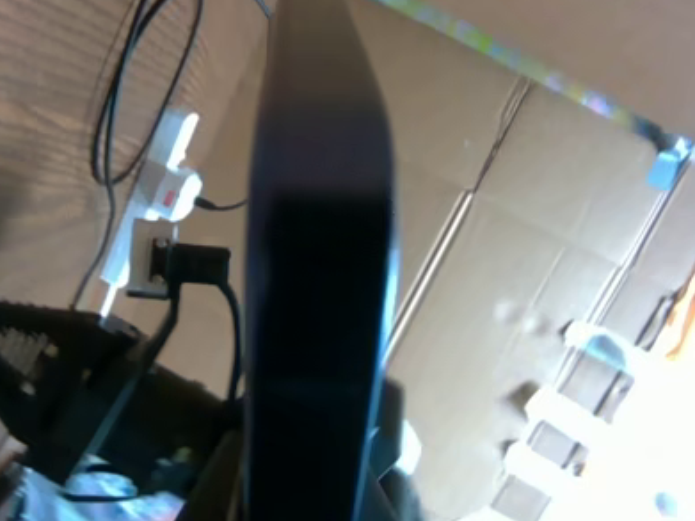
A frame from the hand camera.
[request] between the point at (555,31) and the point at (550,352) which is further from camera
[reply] The point at (550,352)
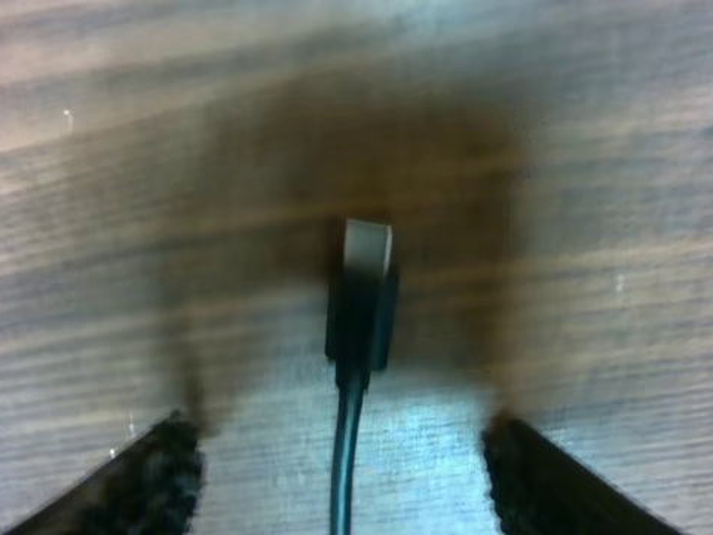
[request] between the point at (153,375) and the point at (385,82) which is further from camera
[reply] The point at (153,375)
